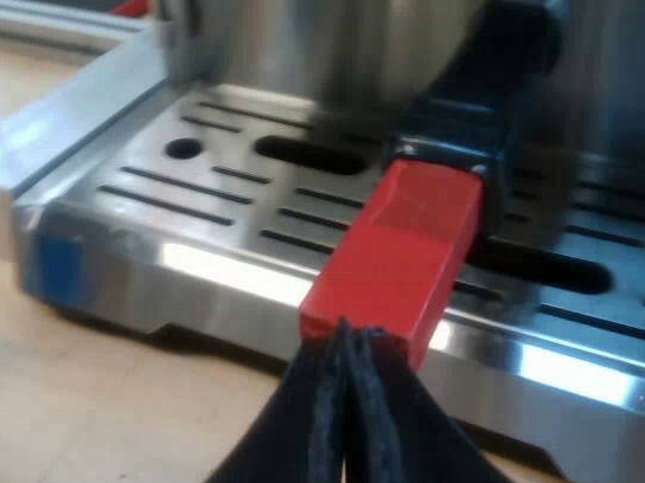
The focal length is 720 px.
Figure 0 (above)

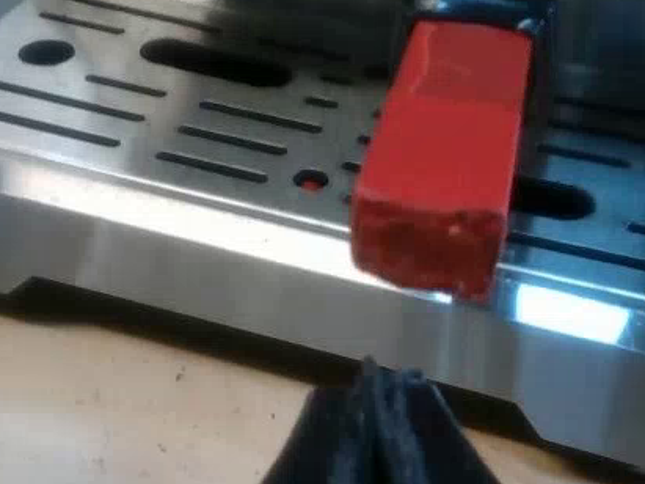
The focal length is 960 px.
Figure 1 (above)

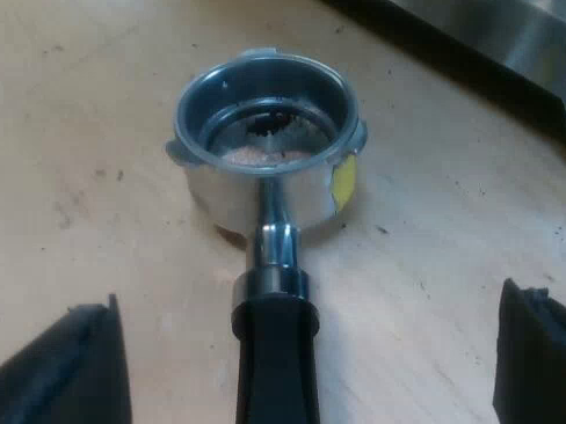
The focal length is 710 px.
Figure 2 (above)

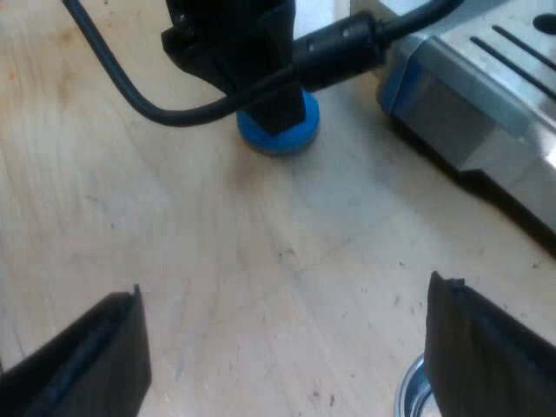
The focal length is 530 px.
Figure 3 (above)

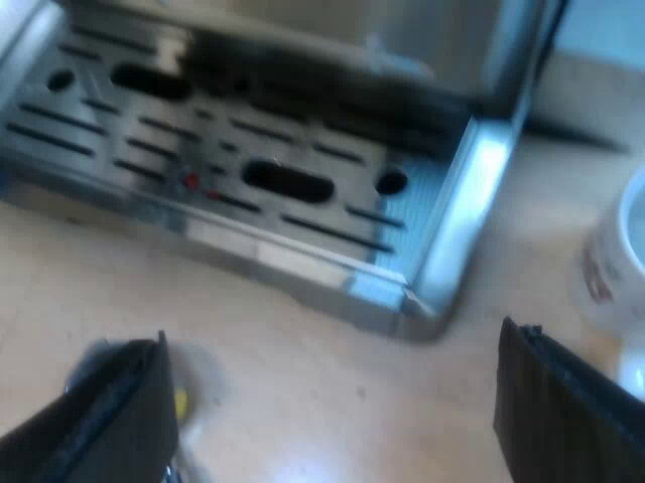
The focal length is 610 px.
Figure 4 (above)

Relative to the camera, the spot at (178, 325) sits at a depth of 385 millimeters.
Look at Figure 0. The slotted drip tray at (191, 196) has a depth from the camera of 313 millimeters.
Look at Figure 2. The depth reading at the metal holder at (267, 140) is 251 millimeters.
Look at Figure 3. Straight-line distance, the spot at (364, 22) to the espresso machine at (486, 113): 84 millimeters.
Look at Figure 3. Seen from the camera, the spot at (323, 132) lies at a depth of 325 millimeters.
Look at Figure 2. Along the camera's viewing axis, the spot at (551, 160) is 267 millimeters out.
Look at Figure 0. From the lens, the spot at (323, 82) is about 346 millimeters away.
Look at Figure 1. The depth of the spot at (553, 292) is 254 millimeters.
